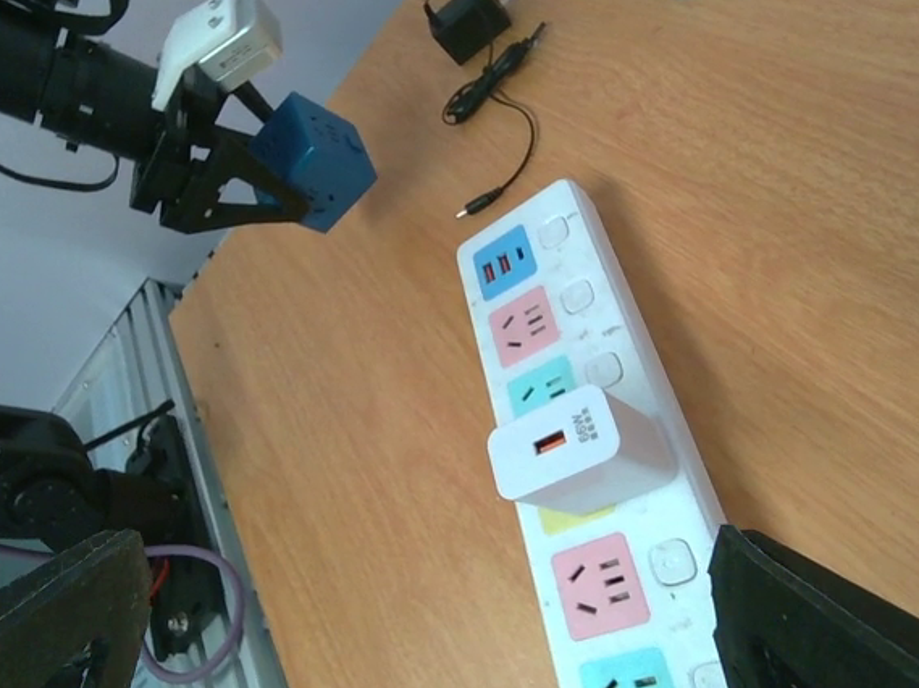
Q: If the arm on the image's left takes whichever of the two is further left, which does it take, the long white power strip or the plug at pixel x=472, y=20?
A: the plug
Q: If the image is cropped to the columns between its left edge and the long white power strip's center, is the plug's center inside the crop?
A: yes
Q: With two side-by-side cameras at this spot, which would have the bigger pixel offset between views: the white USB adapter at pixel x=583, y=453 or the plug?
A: the white USB adapter
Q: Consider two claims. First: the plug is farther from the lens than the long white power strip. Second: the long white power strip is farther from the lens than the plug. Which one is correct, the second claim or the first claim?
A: the first claim
